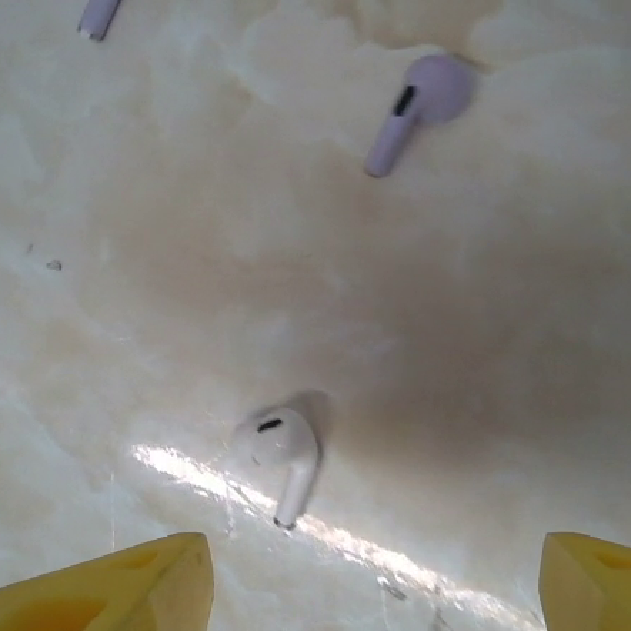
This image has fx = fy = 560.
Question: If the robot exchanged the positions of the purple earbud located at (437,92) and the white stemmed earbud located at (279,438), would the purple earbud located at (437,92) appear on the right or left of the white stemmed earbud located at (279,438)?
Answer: left

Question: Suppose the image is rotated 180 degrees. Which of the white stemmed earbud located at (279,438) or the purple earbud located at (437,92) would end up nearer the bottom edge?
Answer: the purple earbud

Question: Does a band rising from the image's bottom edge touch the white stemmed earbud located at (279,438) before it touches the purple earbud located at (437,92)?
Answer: yes

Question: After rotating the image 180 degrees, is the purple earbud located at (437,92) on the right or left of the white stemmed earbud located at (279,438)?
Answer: left

